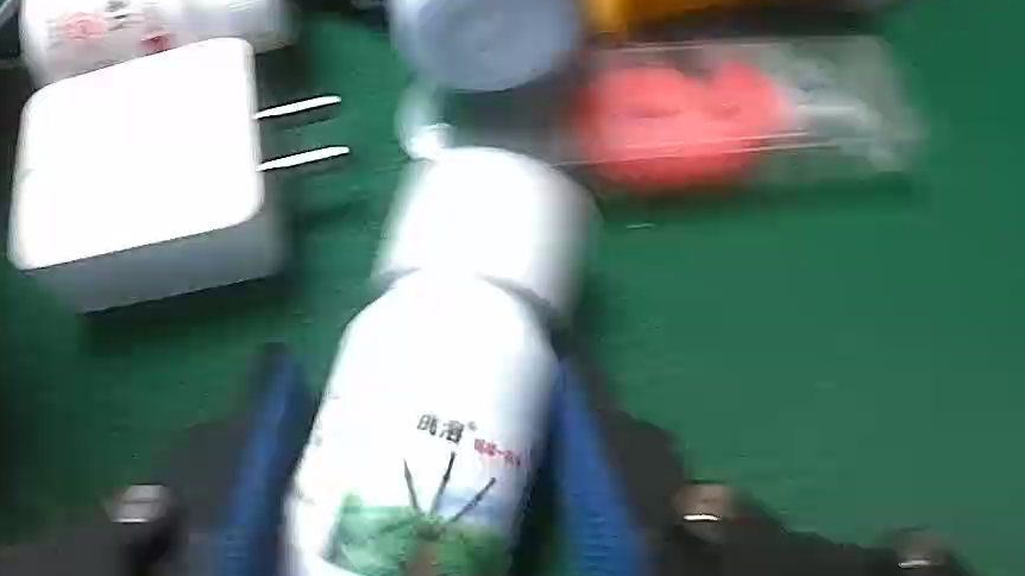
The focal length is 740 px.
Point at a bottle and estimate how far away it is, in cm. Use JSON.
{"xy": [419, 462], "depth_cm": 8.8}
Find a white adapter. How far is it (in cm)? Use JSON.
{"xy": [142, 168], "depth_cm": 12.4}
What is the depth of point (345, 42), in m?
0.168
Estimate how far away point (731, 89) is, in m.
0.134
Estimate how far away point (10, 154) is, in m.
0.164
